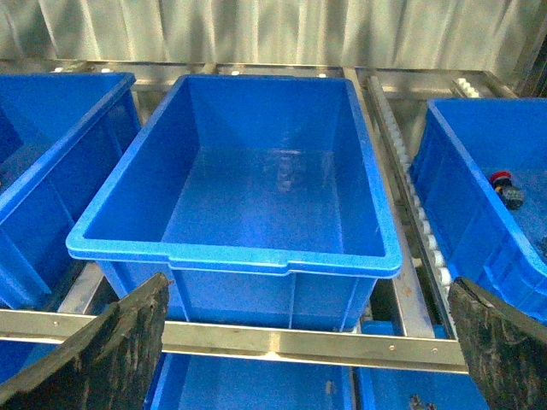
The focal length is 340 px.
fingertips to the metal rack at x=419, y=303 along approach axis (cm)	26
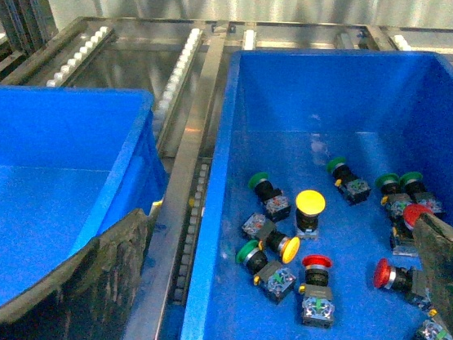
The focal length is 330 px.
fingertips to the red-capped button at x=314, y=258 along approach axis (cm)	22
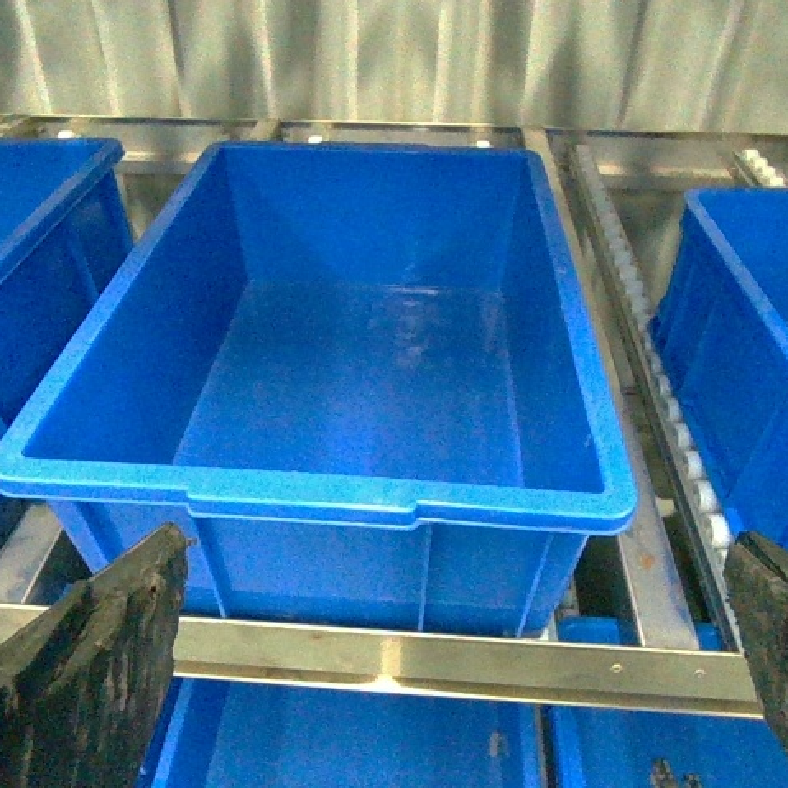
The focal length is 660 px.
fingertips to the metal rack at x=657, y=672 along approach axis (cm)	19
